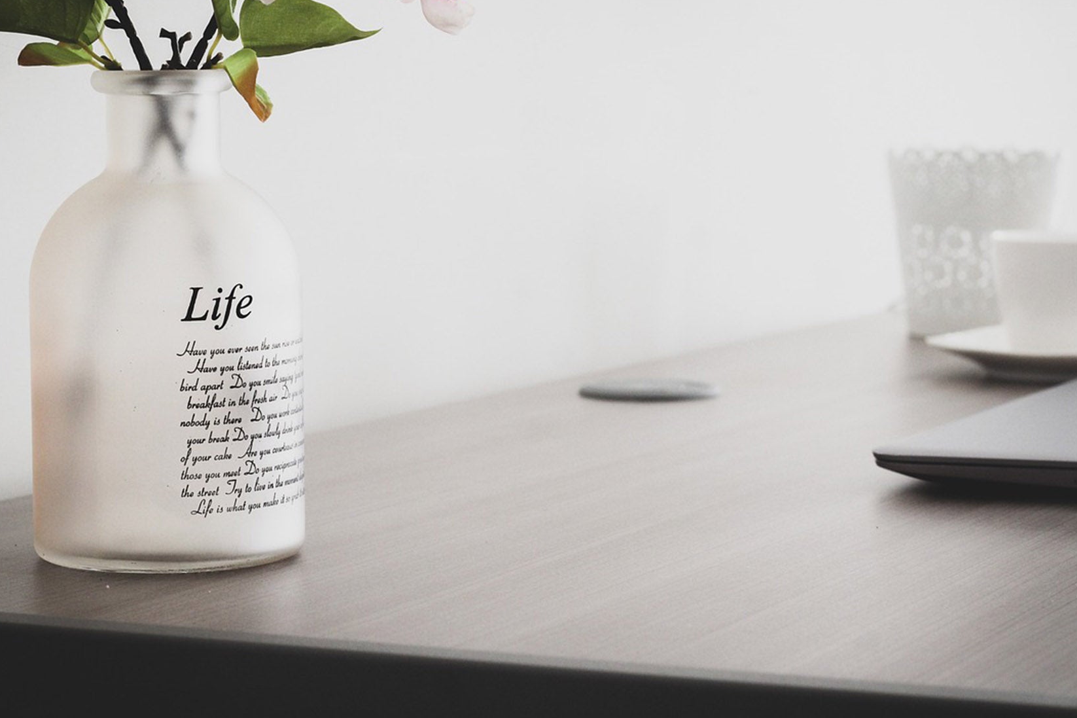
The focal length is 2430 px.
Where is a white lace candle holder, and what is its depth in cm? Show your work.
Location: (961, 226)
Edges: (914, 336), (995, 150)
Span in pixels = √((995 − 914)² + (336 − 150)²) = 203 px
Actual span ≈ 11.2 cm
Distance = focal length × actual span / span in pixels = 2430 × 11.2 / 203 = 134.1 cm
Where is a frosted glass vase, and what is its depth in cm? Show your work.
Location: (167, 350)
Edges: (163, 71), (167, 570)
Span in pixels = √((167 − 163)² + (570 − 71)²) = 499 px
Actual span ≈ 16.6 cm
Distance = focal length × actual span / span in pixels = 2430 × 16.6 / 499 = 80.8 cm
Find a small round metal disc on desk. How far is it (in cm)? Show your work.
Location: (648, 389)
Edges: (579, 389), (718, 389)
Span in pixels = 718 − 579 = 139 px
Actual span ≈ 6.5 cm
Distance = focal length × actual span / span in pixels = 2430 × 6.5 / 139 = 113.6 cm
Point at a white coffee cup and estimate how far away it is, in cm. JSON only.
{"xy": [1072, 290], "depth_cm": 117.4}
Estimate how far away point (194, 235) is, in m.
0.809
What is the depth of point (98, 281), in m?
0.805
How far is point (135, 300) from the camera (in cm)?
80.4
